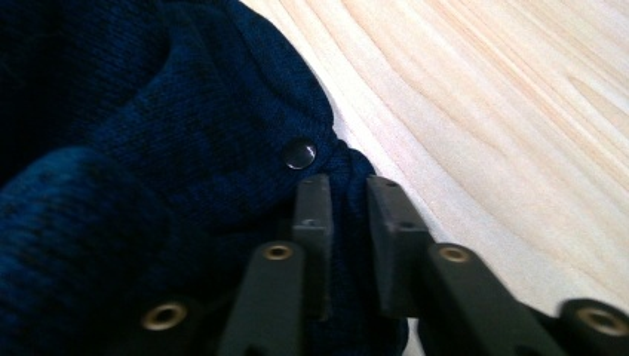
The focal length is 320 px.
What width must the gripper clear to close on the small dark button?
0.011 metres
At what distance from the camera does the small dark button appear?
0.104 metres
